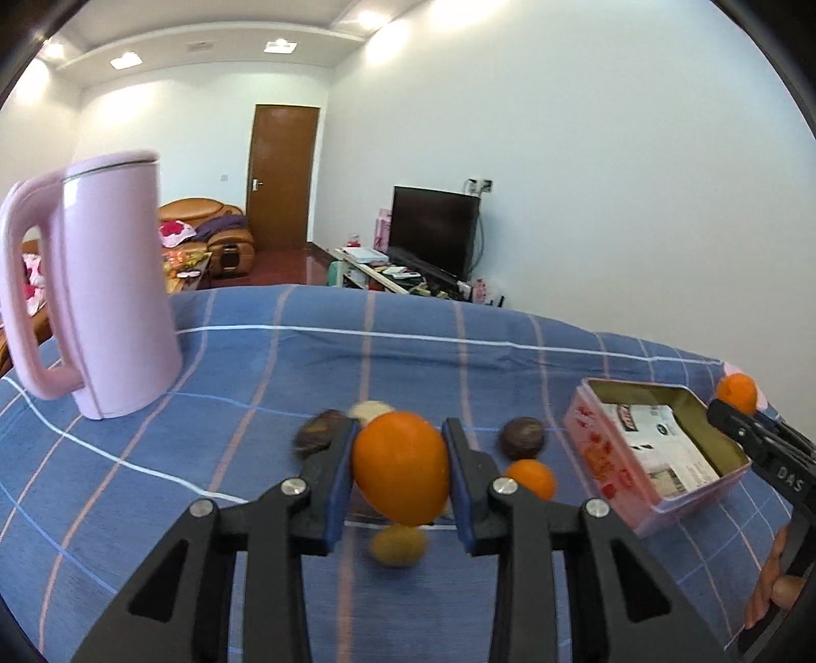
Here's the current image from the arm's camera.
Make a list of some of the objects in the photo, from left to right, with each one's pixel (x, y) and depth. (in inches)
1. pink pillow: [172, 232], 94.1 in
2. brown leather sofa: [232, 251], 104.2 in
3. brown wooden door: [282, 146], 127.5 in
4. dark brown round fruit: [315, 435], 7.6 in
5. yellow-green fruit: [397, 545], 5.3 in
6. black television: [433, 232], 65.4 in
7. dark brown round fruit: [522, 437], 8.6 in
8. pink plastic box: [606, 457], 7.7 in

